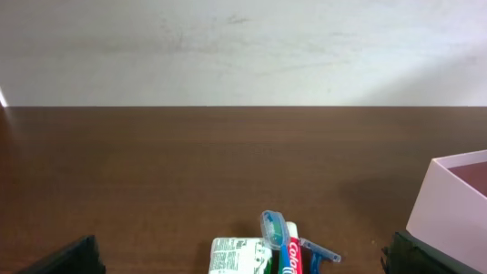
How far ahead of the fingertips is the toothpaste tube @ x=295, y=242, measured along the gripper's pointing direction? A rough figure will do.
14 centimeters
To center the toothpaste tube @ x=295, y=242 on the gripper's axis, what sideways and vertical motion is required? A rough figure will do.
Right 5 centimeters, down 14 centimeters
